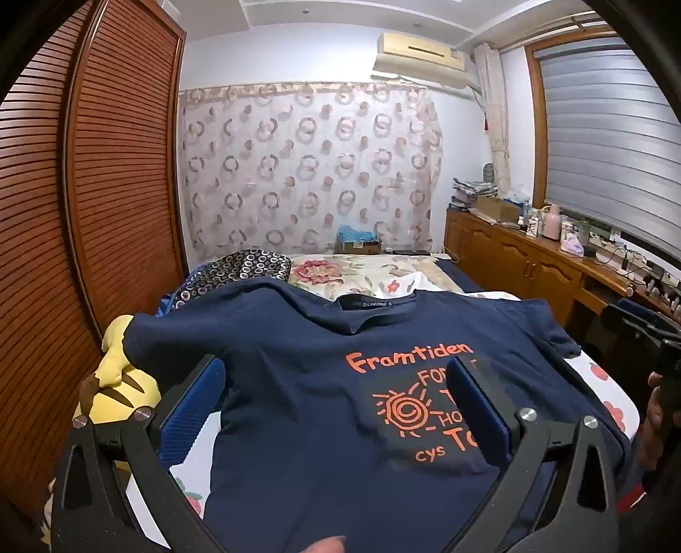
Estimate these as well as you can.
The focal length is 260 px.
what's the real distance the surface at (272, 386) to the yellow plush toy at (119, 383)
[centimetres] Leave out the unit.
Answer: 36.5
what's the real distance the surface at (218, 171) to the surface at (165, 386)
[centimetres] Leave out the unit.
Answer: 208.5
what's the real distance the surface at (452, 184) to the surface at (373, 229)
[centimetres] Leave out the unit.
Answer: 88.1
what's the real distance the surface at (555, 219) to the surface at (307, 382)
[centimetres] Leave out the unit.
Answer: 187.0
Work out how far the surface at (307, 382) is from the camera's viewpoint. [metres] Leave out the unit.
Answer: 0.289
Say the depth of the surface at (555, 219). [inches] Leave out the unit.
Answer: 49.3
